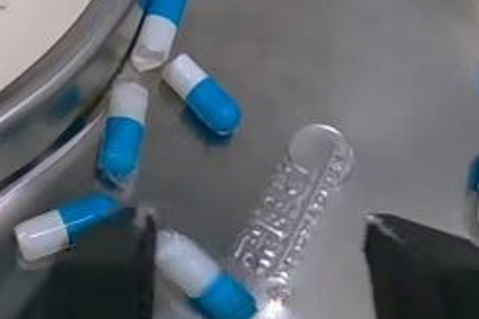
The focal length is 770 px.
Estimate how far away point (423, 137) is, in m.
0.173
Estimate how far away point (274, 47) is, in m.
0.173
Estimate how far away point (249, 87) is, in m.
0.167
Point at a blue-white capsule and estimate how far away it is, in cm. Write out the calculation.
Pixel: (190, 83)
Opposite edges: (173, 61), (233, 128)
Size in pixels = √((233 − 173)² + (128 − 61)²) = 90 px
Physical size ≈ 1.8 cm
Depth = focal length × physical size / size in pixels = 770 × 1.8 / 90 = 15.4 cm
